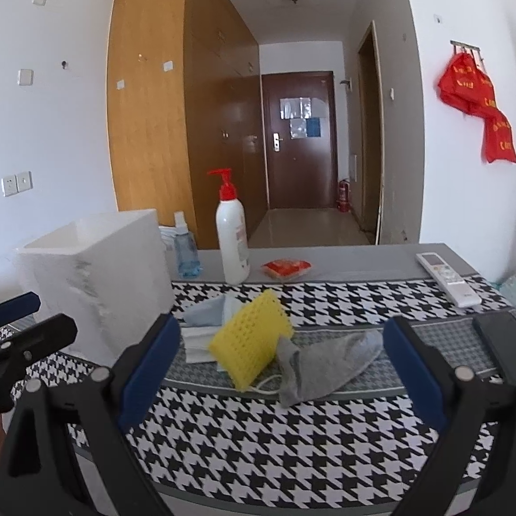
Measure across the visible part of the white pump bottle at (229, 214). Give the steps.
Actual size ≈ 19.9 cm
Edges: (223, 168), (239, 283)
Size in the image = √((239 - 223)² + (283 - 168)²) = 116 px
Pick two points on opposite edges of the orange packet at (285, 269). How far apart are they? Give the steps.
Actual size ≈ 8.7 cm
Edges: (262, 269), (309, 269)
Size in the image = 309 - 262 = 47 px
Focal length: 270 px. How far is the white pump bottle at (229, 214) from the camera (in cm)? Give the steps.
Depth = focal length · actual size / size in the image = 270 · 19.9 / 116 = 46.3 cm
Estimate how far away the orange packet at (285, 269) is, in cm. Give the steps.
Depth = focal length · actual size / size in the image = 270 · 8.7 / 47 = 50.0 cm
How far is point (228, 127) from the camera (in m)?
2.11
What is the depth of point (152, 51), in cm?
118.6
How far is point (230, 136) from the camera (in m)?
2.19
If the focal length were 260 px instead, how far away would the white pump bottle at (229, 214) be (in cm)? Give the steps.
Depth = focal length · actual size / size in the image = 260 · 19.9 / 116 = 44.6 cm
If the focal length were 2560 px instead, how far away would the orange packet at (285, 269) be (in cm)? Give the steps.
Depth = focal length · actual size / size in the image = 2560 · 8.7 / 47 = 473.9 cm
